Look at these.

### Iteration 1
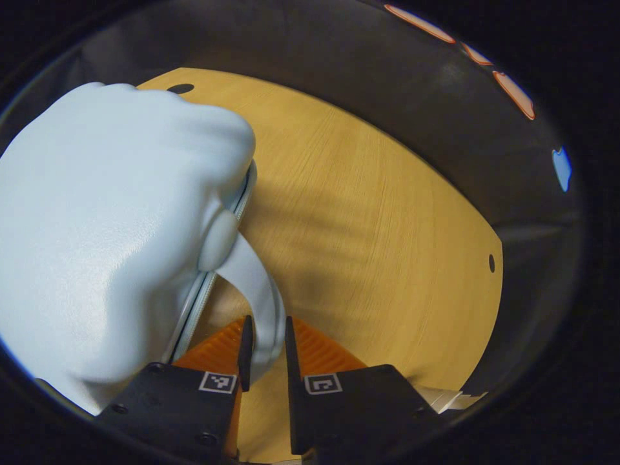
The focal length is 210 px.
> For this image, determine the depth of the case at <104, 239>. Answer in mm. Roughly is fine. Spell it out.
fifty-four millimetres
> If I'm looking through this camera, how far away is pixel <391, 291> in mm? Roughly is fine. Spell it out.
two hundred fifty millimetres

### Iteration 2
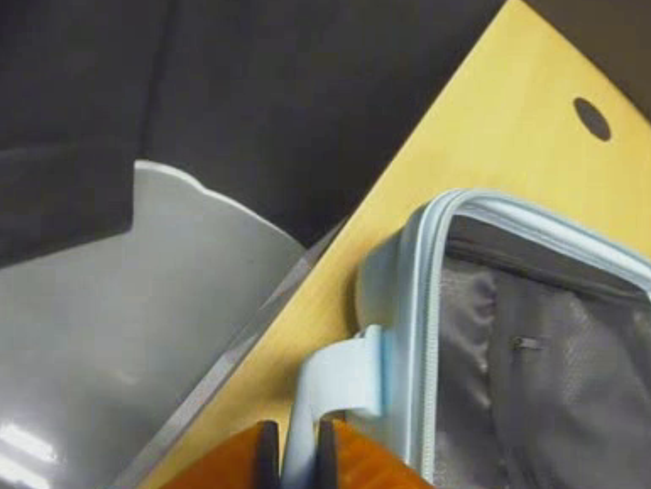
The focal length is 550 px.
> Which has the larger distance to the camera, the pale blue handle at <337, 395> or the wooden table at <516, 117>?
the wooden table
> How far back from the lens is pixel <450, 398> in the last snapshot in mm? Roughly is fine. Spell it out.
two hundred eleven millimetres

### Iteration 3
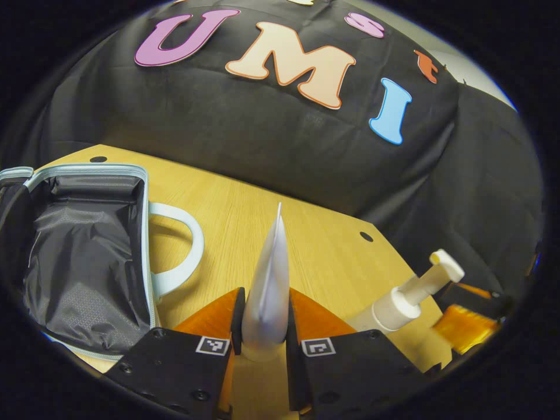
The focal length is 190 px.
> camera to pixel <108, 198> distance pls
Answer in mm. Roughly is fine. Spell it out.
two hundred four millimetres
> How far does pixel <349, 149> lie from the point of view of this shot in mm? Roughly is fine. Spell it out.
five hundred nineteen millimetres
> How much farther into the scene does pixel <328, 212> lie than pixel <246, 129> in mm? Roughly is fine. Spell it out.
one hundred sixty-six millimetres
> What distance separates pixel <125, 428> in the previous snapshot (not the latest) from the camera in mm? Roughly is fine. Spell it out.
seven hundred sixty-six millimetres
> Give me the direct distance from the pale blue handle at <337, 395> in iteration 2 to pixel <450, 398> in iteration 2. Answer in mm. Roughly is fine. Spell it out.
sixty-five millimetres
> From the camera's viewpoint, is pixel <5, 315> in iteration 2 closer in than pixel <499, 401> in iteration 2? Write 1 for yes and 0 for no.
0
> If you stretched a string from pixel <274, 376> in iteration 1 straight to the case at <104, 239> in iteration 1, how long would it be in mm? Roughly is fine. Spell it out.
one hundred ninety-three millimetres
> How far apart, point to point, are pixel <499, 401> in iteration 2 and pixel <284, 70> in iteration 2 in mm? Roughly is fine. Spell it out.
six hundred sixty-three millimetres
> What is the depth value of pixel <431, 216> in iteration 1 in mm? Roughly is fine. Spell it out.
three hundred thirty-three millimetres
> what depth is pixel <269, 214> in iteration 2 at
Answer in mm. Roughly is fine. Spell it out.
one thousand eighty-three millimetres
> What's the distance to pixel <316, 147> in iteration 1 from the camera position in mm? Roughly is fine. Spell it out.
two hundred eighty-five millimetres
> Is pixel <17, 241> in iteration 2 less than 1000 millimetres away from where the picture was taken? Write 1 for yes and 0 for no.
1
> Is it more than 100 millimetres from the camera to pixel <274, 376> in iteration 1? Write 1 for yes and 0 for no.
1
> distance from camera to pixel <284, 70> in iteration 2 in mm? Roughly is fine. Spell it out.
seven hundred fifty-five millimetres
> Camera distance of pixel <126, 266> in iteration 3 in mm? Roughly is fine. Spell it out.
one hundred fifty millimetres
